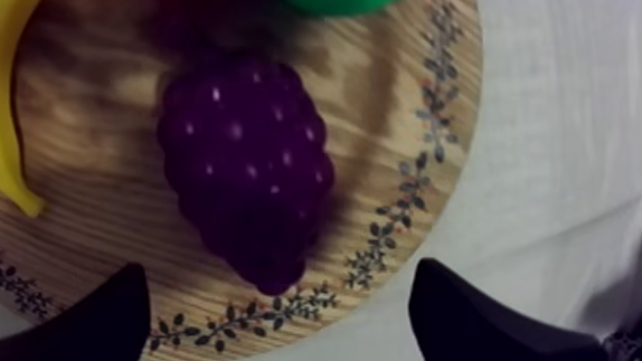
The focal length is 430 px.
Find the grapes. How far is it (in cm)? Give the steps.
Position in the image: (247, 164)
Edge pixels: (179, 206), (323, 144)
Apparent size = sqrt((323 - 179)**2 + (206 - 144)**2) = 157 px
Real size ~ 6.3 cm
Depth = focal length * real size / apparent size = 430 * 6.3 / 157 = 17.3 cm
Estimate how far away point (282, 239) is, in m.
0.179
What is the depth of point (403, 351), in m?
0.262
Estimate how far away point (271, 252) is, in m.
0.182
